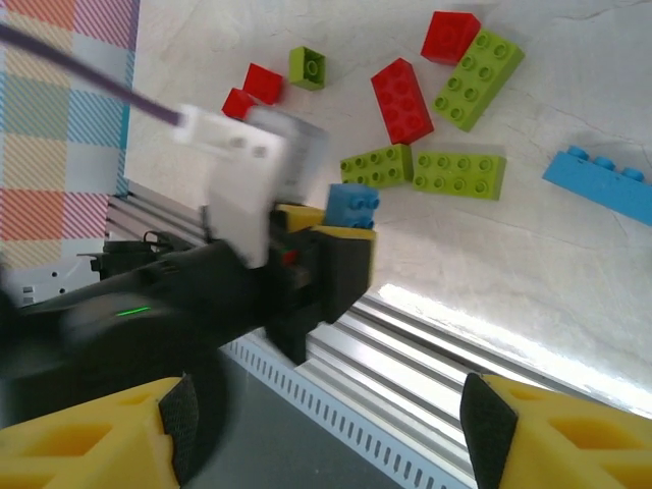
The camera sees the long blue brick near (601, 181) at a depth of 22.9 cm.
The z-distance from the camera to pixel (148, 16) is 62.5 cm.
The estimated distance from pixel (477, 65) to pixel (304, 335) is 22.6 cm.
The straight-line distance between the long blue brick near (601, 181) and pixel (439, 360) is 18.0 cm.
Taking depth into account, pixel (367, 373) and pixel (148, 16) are 62.7 cm apart.
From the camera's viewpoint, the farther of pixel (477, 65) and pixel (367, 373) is pixel (367, 373).
